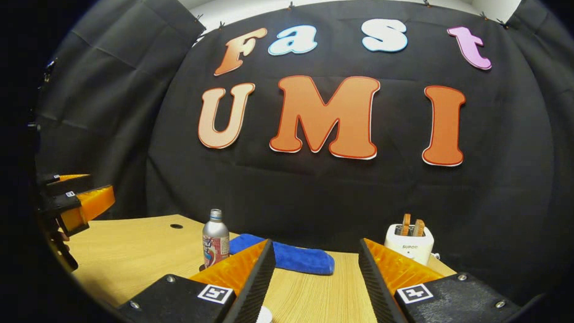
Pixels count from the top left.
depth at the spot at (410,65) (meters)	0.600
the spot at (380,64) depth value (meters)	0.660
camera depth of the spot at (387,201) (meters)	0.632
viewer distance to the spot at (405,114) (meters)	0.603
the spot at (230,89) / the spot at (405,114) distance (meters)	0.839
camera range gap the spot at (230,89) over the spot at (275,177) (meters)	0.151
